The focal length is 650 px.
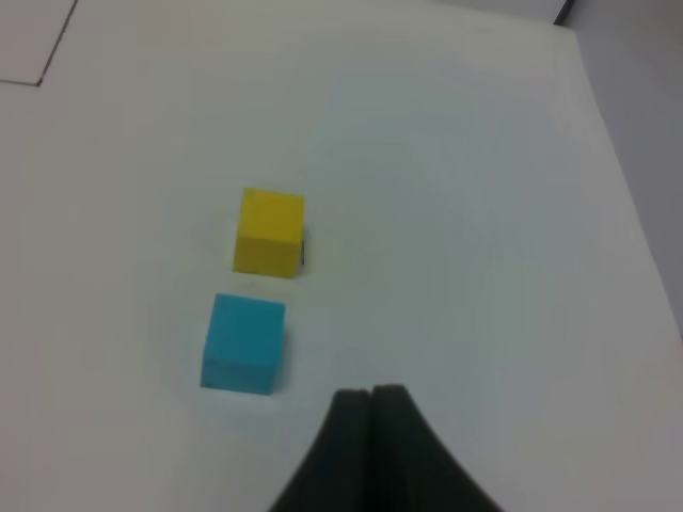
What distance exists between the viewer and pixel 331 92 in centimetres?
55.5

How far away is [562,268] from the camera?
1.615 feet

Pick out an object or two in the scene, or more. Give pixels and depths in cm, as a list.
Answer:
- blue cube (245, 344): 35.1 cm

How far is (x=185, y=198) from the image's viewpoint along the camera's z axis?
17.61 inches

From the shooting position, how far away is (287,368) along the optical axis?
38.8 cm

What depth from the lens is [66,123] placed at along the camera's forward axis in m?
0.463

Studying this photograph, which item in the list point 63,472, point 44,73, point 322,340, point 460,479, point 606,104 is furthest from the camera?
point 606,104

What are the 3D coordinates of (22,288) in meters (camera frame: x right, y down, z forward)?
(-0.185, 0.018, 0.379)

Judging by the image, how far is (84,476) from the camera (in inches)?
12.80

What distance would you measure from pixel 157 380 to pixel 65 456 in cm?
5.9

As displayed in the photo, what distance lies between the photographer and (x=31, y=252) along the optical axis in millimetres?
394

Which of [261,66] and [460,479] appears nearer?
[460,479]

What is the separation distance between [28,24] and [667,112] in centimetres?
51.0

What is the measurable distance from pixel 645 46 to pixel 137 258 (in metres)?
0.455

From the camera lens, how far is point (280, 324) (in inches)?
14.30

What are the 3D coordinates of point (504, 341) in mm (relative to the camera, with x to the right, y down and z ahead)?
(108, 57, 438)

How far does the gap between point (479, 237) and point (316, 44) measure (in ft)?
0.789

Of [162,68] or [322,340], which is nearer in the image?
[322,340]
